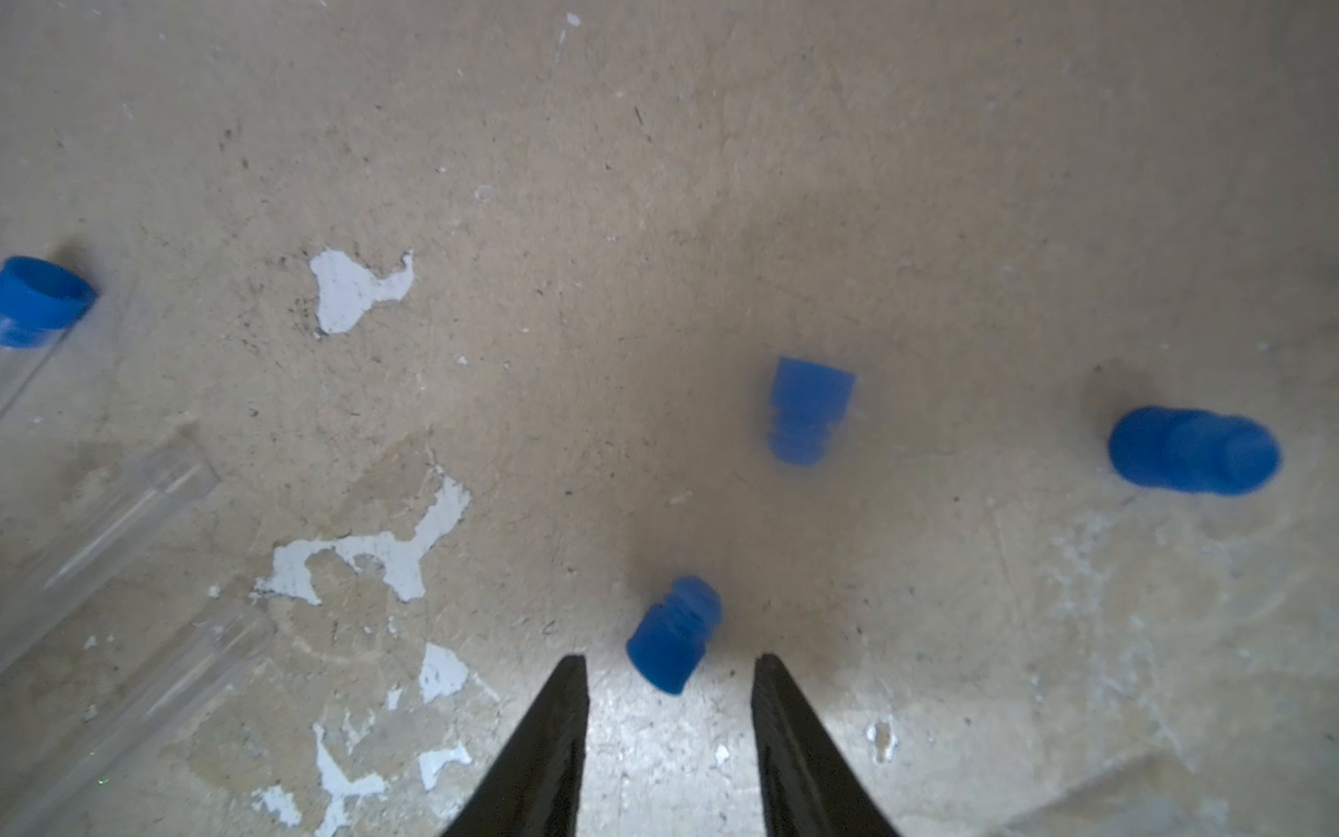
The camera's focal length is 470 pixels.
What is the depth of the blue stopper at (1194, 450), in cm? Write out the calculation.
Physical size ≈ 1.4 cm
Edge pixels: (1191, 491), (1198, 410)
Size in the image = √((1198 - 1191)² + (491 - 410)²) = 81 px
Distance = focal length · physical size / size in the image = 470 · 1.4 / 81 = 8.1 cm
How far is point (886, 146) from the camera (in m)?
0.106
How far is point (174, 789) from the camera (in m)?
0.137
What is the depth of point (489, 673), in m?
0.123
